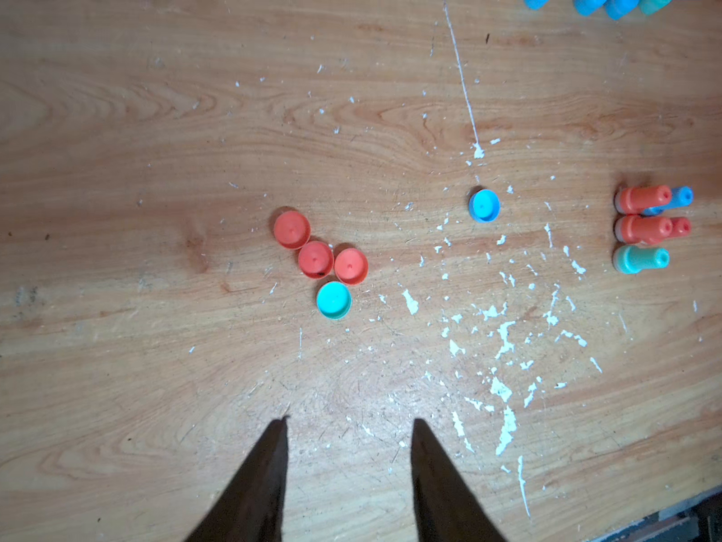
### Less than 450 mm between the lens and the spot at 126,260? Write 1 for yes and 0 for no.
1

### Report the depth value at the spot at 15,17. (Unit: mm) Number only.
178

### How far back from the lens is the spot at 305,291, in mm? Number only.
228

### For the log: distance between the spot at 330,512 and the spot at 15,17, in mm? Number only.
379

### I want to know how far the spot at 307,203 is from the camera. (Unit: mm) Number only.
229

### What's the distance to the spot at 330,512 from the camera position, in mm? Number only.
230

